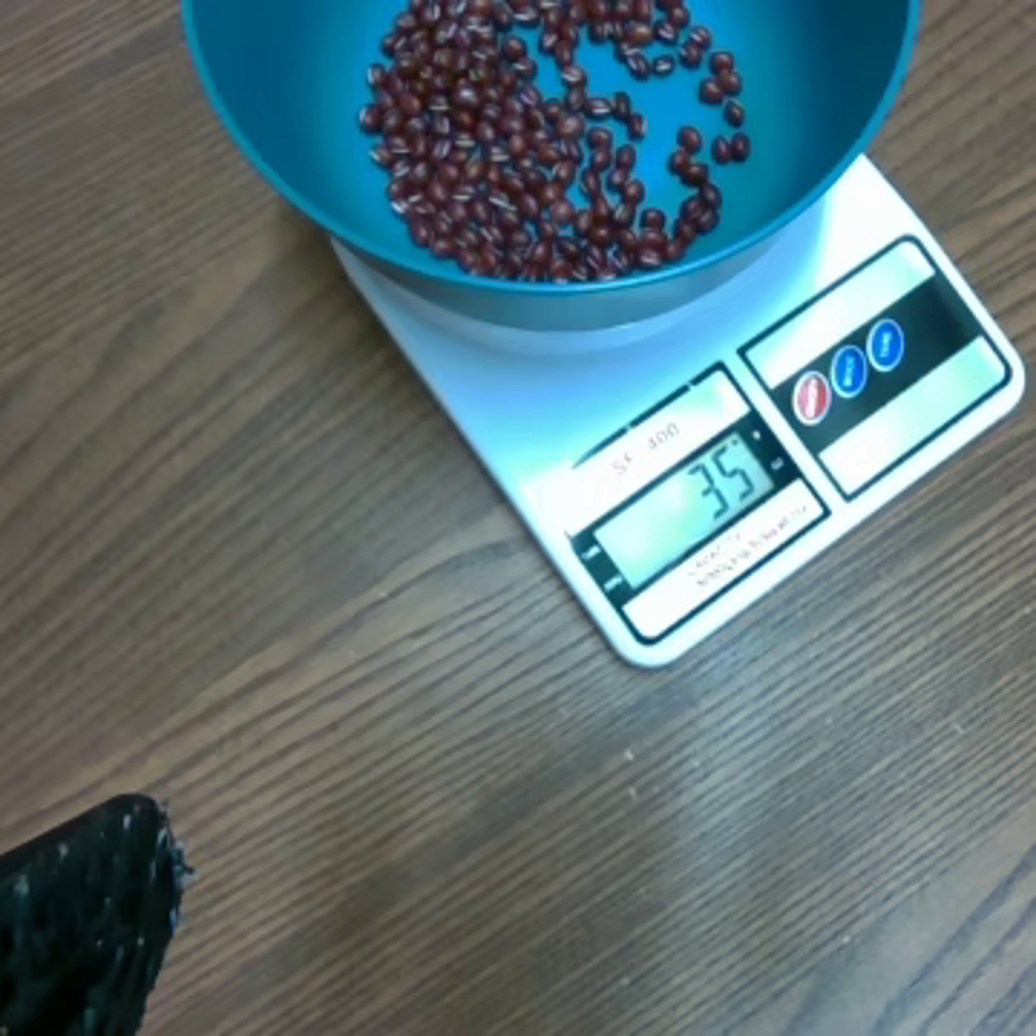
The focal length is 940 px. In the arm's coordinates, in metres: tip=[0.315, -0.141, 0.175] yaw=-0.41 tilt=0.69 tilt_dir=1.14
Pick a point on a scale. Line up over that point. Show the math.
Scale: at (697, 441)
Spot straight below the gripper: (618, 780)
Gap right in the picture ~ 0.021 m
Gap up in the picture ~ 0.096 m
Picture right, in the arm's axes = (cos(yaw), sin(yaw)) = (cos(-0.41), sin(-0.41)) = (0.917, -0.399)
Picture up, in the arm's axes = (-sin(yaw), cos(yaw)) = (0.399, 0.917)
Move = gap right * picture right + gap up * picture up = 0.021 * (0.917, -0.399) + 0.096 * (0.399, 0.917) = (0.058, 0.080) m
Target = tip + move = (0.315, -0.141) + (0.058, 0.080) = (0.373, -0.061) m
Length of the move = sqrt(0.058**2 + 0.080**2) = 0.099 m
Lined up to begin with (within 0.02 m)? 0.099 >= 0.02, so no
